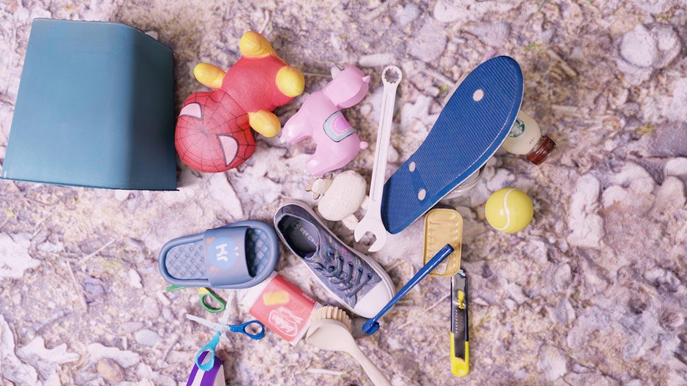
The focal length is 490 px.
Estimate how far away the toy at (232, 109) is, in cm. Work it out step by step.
Edge pixels: (278, 56), (180, 159)
Physical size across the line of sight ≈ 20.9 cm
Size in the image = √((278 − 180)² + (159 − 56)²) = 142 px
Depth = focal length × physical size ÷ size in the image = 490 × 20.9 ÷ 142 = 72.1 cm
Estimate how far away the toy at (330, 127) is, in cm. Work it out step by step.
Edge pixels: (351, 65), (283, 142)
Physical size across the line of sight ≈ 15.1 cm
Size in the image = √((351 − 283)² + (142 − 65)²) = 103 px
Depth = focal length × physical size ÷ size in the image = 490 × 15.1 ÷ 103 = 71.8 cm
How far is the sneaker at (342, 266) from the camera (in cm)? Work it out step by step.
Edge pixels: (275, 214), (385, 305)
Physical size across the line of sight ≈ 21.5 cm
Size in the image = √((385 − 275)² + (305 − 214)²) = 143 px
Depth = focal length × physical size ÷ size in the image = 490 × 21.5 ÷ 143 = 73.7 cm
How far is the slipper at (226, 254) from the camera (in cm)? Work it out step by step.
Edge pixels: (159, 272), (278, 246)
Physical size across the line of sight ≈ 18.7 cm
Size in the image = √((278 − 159)² + (272 − 246)²) = 122 px
Depth = focal length × physical size ÷ size in the image = 490 × 18.7 ÷ 122 = 75.1 cm
